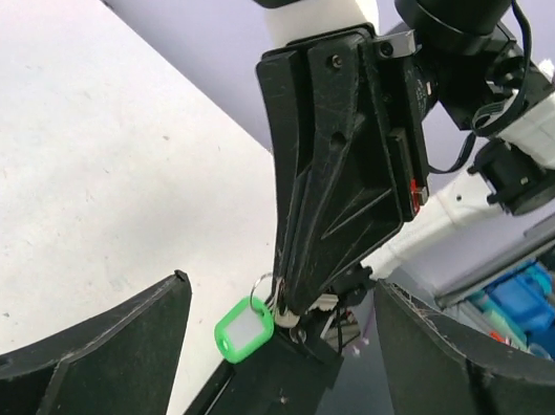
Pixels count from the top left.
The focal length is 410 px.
Operator: How far forward of the tool tip is the tag located at (246, 329), along the tool axis, in centimeters? Answer in JSON.
Robot: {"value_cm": 0.6}
Operator: lateral delta fingertips to the tag located at (246, 329)
I need it in centimeters. Answer in JSON. Positive means right.
Robot: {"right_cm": -1.7}
